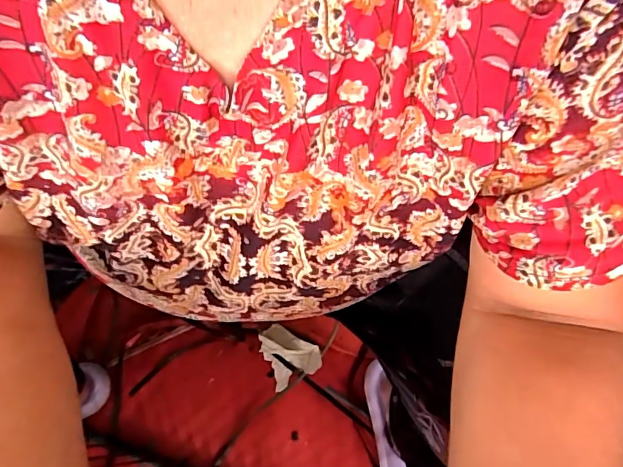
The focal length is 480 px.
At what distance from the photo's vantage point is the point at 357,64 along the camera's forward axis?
0.679 feet

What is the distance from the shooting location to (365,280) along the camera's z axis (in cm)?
33.7

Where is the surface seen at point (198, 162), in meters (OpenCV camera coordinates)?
(-0.061, -0.039, 0.266)

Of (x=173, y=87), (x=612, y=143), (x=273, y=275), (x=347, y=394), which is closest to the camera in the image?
(x=612, y=143)

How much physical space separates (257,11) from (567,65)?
0.124 meters

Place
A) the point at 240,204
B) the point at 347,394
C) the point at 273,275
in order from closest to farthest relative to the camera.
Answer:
the point at 240,204
the point at 273,275
the point at 347,394

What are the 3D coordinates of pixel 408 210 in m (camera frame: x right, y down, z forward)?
(0.056, -0.013, 0.275)

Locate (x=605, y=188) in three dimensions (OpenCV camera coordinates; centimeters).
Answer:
(12.9, -2.0, 20.2)

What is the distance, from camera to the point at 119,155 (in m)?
0.244

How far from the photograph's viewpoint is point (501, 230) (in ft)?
0.775

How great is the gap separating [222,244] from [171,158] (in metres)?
0.084

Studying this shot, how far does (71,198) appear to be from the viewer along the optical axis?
0.271m

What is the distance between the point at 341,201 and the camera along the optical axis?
259mm

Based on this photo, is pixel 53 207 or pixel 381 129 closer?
pixel 381 129

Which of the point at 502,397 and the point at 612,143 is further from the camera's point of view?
the point at 502,397

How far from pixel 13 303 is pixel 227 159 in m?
0.147

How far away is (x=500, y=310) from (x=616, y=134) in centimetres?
12.0

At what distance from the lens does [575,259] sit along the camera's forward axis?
221mm

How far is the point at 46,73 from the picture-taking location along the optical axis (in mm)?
211

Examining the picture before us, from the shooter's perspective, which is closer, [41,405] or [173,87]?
[173,87]

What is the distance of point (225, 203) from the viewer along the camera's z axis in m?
0.291

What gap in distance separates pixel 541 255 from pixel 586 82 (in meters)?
0.086

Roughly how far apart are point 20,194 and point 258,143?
0.140m
